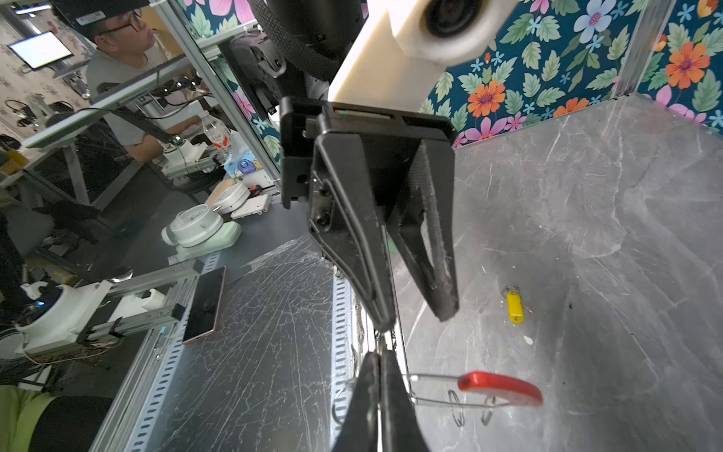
Question: What distance separates the phone at (205, 305) from the camera?
[1] 7.3cm
[2] 57.6cm
[3] 28.9cm
[4] 14.5cm
Answer: 2

Question: In terms of distance from the camera, does the yellow key tag at (514, 307) exceed the surface at (573, 88)?
[1] No
[2] Yes
Answer: 1

Question: For this photo, is the surface at (379, 392) or the surface at (490, 295) closer to the camera?
[1] the surface at (379, 392)
[2] the surface at (490, 295)
Answer: 1

Question: I'd like the distance from the camera to the surface at (445, 341).
[1] 28.1cm
[2] 41.6cm
Answer: 2

